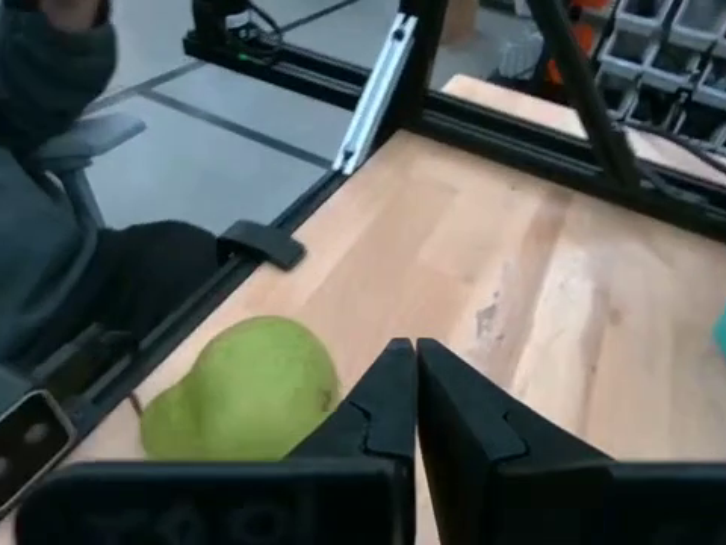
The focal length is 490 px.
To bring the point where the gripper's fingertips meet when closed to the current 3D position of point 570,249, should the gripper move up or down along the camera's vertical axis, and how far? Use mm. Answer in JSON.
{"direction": "up", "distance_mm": 39}

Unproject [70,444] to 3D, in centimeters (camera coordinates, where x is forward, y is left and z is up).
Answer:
(23.0, 13.9, -8.2)

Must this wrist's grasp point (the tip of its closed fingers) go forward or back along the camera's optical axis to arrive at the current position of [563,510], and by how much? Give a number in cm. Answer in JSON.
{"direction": "back", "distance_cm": 6.8}

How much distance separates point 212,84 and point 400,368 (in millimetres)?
2562

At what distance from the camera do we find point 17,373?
0.677ft

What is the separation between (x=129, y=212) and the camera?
1.62 metres

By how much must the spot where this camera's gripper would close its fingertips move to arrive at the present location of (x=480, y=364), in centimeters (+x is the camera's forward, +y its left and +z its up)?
(19.6, -6.2, -3.8)

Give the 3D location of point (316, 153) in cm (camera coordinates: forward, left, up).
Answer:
(202.5, 19.0, 48.9)

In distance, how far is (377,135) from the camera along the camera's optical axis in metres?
0.48

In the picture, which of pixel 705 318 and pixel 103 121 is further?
pixel 103 121

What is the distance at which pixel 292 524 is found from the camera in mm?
36

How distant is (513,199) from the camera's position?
1.456 feet

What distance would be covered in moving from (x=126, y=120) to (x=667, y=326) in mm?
653

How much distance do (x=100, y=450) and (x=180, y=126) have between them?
2.05 m

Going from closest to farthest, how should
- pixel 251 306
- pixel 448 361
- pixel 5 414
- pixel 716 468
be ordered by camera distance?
pixel 716 468
pixel 448 361
pixel 5 414
pixel 251 306

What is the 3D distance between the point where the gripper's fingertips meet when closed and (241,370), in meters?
0.11

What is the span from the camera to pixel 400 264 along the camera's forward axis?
0.36 metres

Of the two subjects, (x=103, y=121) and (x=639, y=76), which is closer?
(x=103, y=121)

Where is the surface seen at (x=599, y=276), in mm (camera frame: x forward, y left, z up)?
(380, -184, -3)

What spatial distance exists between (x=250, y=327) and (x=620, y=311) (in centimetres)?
27.5

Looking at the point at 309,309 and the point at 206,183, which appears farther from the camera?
the point at 206,183

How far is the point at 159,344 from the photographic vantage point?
0.29 meters

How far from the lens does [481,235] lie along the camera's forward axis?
400 mm

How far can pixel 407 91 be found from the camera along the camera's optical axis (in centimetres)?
47.8

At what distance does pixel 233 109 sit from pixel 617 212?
2050mm

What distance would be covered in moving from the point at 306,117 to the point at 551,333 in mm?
2085

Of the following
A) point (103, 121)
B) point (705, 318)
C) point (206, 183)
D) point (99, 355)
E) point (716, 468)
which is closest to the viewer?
point (716, 468)
